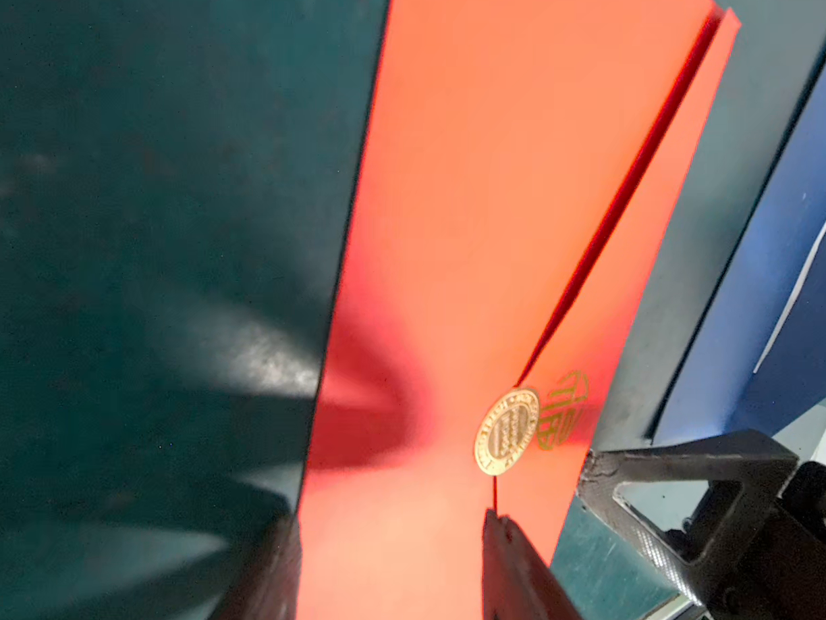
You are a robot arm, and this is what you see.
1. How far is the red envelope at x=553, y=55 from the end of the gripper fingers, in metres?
0.100 metres
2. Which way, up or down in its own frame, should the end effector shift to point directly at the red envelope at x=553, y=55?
up
